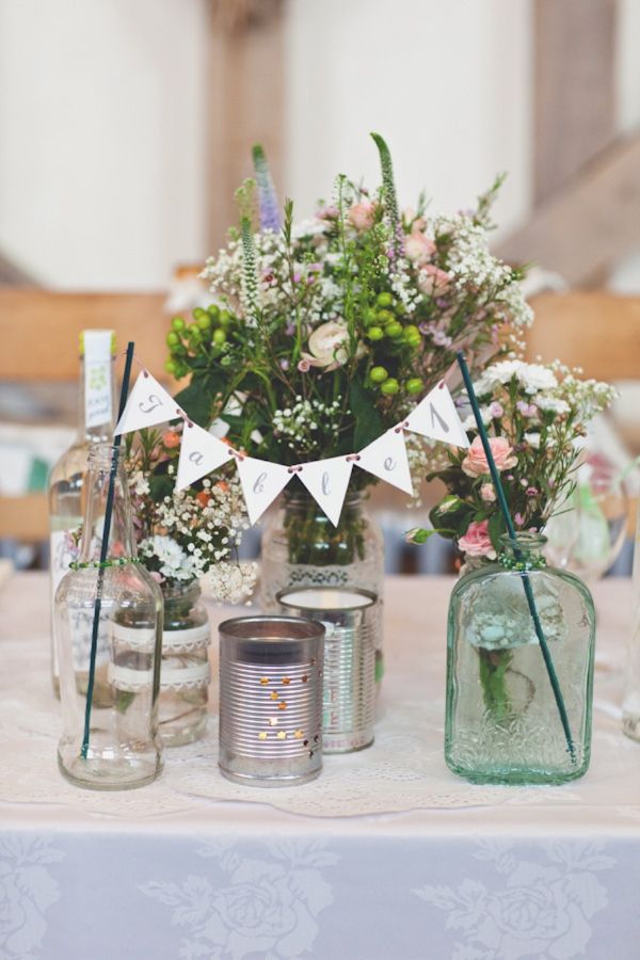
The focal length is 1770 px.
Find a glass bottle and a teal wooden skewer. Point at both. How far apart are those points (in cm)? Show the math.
Glass bottle: pixel (78, 464), depth ≈ 136.6 cm
Teal wooden skewer: pixel (102, 555), depth ≈ 115.3 cm
Gap across the image ≈ 7.6 cm
Depth gap = 136.6 - 115.3 = 21.3 cm
Total distance = sqrt(gap across the image^2 + depth gap^2) = sqrt(7.6^2 + 21.3^2) = 22.6 cm
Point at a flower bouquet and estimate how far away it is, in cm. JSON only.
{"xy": [339, 339], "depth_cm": 123.1}
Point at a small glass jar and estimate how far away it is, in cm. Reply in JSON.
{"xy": [122, 658], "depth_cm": 116.5}
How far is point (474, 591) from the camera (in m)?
1.157
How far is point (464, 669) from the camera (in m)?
1.161
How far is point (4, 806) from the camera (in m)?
1.106
